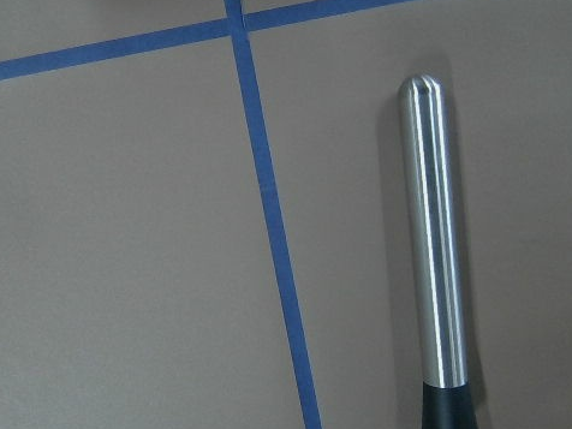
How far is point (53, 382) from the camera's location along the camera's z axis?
13.00 inches

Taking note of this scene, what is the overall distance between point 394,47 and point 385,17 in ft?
0.057

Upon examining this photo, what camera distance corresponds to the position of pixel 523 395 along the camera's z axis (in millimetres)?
347

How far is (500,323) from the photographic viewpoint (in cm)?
34.1

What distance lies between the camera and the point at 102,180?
0.318 metres

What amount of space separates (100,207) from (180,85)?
0.084m

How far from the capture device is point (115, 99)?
0.313 meters

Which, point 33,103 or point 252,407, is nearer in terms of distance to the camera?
point 33,103

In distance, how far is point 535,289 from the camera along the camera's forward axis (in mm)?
339

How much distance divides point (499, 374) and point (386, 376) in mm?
69

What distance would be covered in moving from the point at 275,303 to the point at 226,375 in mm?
53

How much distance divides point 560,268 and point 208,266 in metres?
0.208

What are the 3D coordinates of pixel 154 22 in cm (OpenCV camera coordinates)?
(-7.4, -10.8, 31.0)

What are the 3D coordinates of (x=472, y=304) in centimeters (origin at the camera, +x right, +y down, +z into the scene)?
(11.1, 5.4, 33.9)

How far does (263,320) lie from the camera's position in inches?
13.10

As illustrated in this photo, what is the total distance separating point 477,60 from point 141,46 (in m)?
0.190

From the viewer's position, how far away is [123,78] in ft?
1.024

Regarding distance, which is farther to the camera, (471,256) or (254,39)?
(471,256)

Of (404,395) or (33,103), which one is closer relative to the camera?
(33,103)

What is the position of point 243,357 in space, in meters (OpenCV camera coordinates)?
(-0.026, 0.086, 0.335)

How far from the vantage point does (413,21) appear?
318mm
